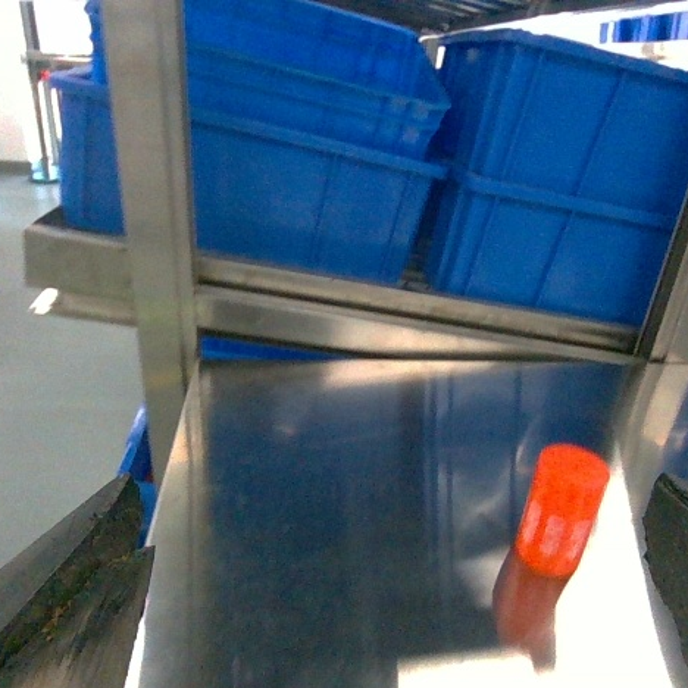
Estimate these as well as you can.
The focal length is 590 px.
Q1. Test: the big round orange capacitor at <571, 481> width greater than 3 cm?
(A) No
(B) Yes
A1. B

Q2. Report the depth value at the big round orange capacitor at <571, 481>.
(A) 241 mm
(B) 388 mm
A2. B

